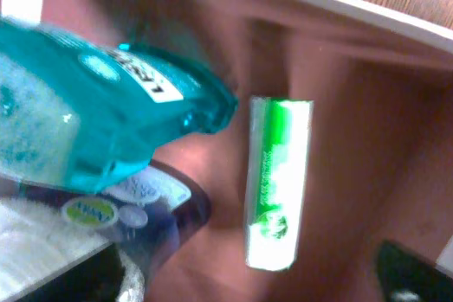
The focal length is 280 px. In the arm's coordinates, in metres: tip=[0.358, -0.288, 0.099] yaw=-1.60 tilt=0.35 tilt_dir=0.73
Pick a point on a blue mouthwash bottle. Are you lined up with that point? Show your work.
Blue mouthwash bottle: pixel (83, 103)
Going straight down, the gripper lands at: (284, 188)
Gap right in the picture ≈ -0.039 m
Gap up in the picture ≈ 0.050 m
Picture right, in the arm's axes = (cos(yaw), sin(yaw)) = (cos(-1.60), sin(-1.60)) = (-0.029, -1.000)
Picture up, in the arm's axes = (-sin(yaw), cos(yaw)) = (1.000, -0.029)
Move = gap right × picture right + gap up × picture up = -0.039 × (-0.029, -1.000) + 0.050 × (1.000, -0.029) = (0.051, 0.038) m
Target = tip + move = (0.358, -0.288) + (0.051, 0.038) = (0.409, -0.250) m
Distance to move = √(0.051² + 0.038²) = 0.064 m
Lined up (within 0.02 m)? 0.064 ≥ 0.02, so no
